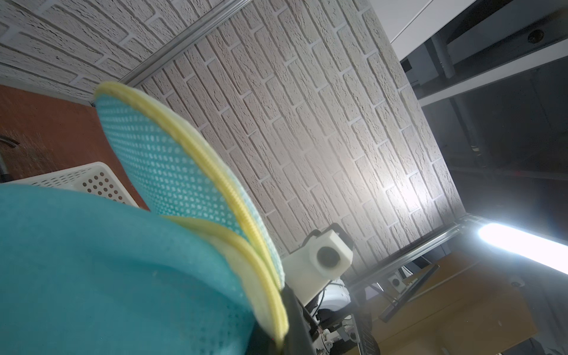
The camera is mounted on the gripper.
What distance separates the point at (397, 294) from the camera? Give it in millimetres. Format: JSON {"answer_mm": 761}
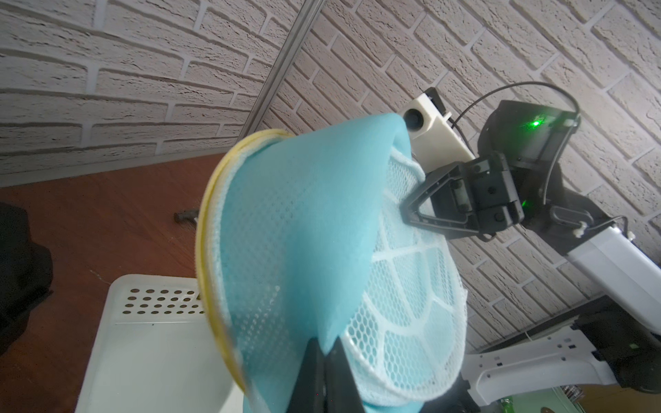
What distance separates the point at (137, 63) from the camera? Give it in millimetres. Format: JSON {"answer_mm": 381}
